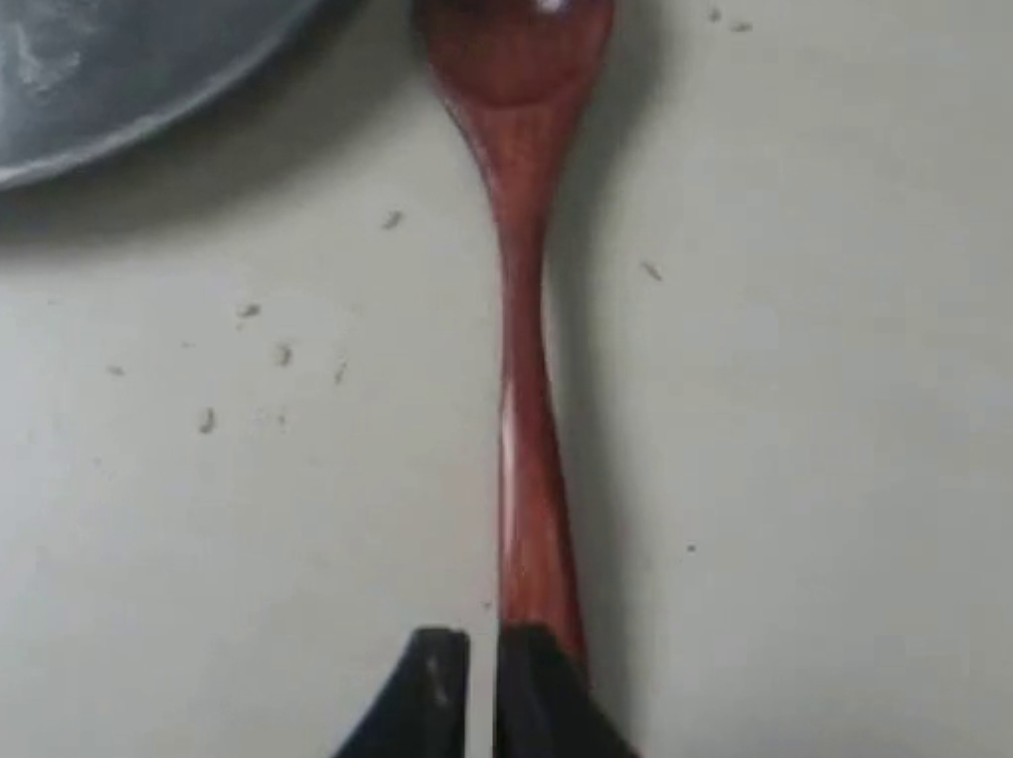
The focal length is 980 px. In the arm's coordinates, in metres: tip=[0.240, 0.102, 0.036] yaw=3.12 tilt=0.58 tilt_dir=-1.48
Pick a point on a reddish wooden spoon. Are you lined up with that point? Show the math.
Reddish wooden spoon: pixel (517, 64)
Where the gripper would land: (500, 685)
Error right in the picture: about 0.001 m
Error up in the picture: about 0.119 m
Picture right, in the arm's axes = (cos(yaw), sin(yaw)) = (cos(3.12), sin(3.12)) = (-1.000, 0.022)
Picture up, in the arm's axes = (-sin(yaw), cos(yaw)) = (-0.022, -1.000)
Move = error right * picture right + error up * picture up = 0.001 * (-1.000, 0.022) + 0.119 * (-0.022, -1.000) = (-0.004, -0.119) m
Target = tip + move = (0.240, 0.102) + (-0.004, -0.119) = (0.236, -0.017) m
Length of the move = sqrt((-0.004)^2 + (-0.119)^2) = 0.119 m
Lined up (within 0.02 m)? 0.119 >= 0.02, so no
